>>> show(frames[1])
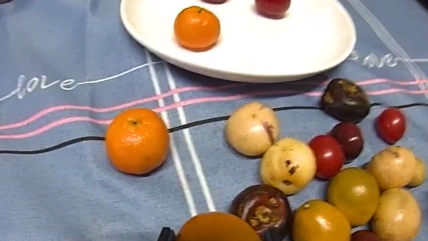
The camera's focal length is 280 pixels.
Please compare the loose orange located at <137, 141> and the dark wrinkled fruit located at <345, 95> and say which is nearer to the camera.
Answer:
the loose orange
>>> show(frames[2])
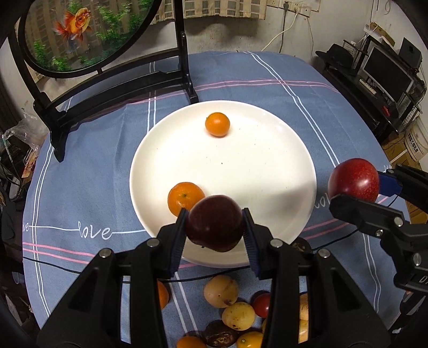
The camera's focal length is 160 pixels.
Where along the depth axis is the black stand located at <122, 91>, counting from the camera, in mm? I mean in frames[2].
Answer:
~282 millimetres
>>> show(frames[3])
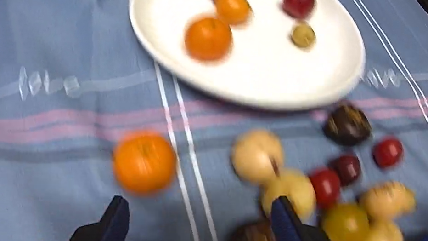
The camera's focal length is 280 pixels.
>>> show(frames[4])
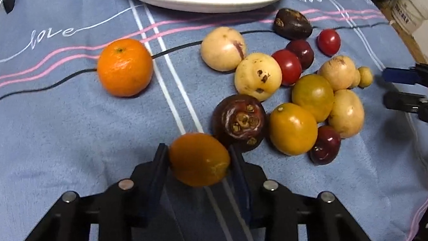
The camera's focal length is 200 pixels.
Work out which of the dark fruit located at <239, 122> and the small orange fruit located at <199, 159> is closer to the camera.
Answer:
the small orange fruit
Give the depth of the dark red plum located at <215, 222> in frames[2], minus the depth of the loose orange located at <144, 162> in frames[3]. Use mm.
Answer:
-89 millimetres
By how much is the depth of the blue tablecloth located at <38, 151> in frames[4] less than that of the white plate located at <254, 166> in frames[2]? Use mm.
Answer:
117 millimetres
